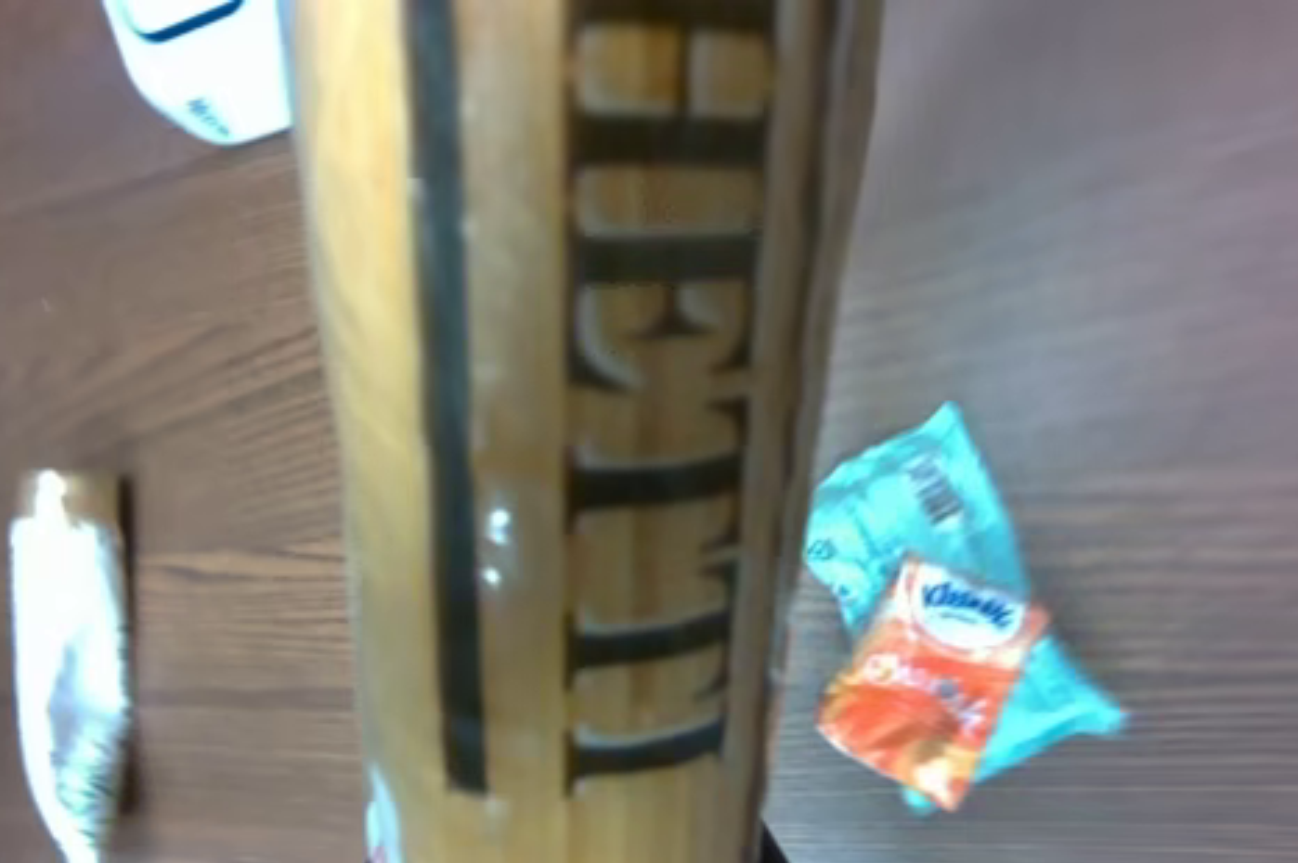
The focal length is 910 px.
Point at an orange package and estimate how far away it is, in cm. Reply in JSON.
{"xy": [915, 700], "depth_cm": 30.3}
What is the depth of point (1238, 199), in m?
0.317
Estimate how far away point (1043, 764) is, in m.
0.337
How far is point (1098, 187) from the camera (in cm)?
33.2
